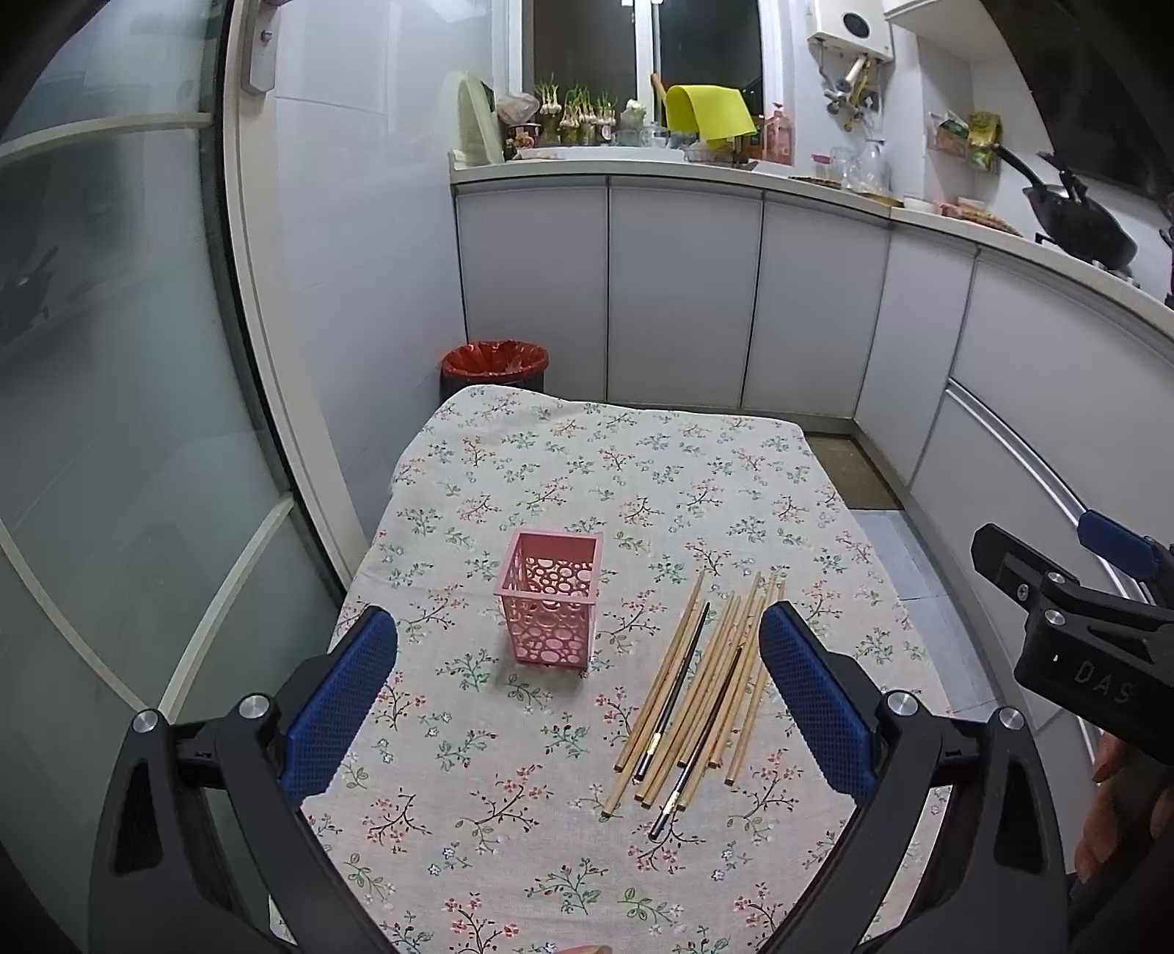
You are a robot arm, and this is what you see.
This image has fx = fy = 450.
<question>Is the floral tablecloth at [624, 478] farther from the camera than the pink perforated square holder at [552, 596], or is it the other way around?</question>
<answer>The floral tablecloth.</answer>
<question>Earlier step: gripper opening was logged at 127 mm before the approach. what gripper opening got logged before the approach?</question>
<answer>The gripper opening was logged at 127 mm before the approach.</answer>
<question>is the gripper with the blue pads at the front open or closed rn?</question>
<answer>It's open.</answer>
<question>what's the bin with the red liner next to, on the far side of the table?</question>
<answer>The bin with the red liner is next to the grey-white cabinets, by the wall.</answer>
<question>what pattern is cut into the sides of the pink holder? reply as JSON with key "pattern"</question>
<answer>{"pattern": "circles"}</answer>
<question>How wide does the pink perforated square holder at [552, 596] measure?</question>
<answer>Around 0.073 m.</answer>
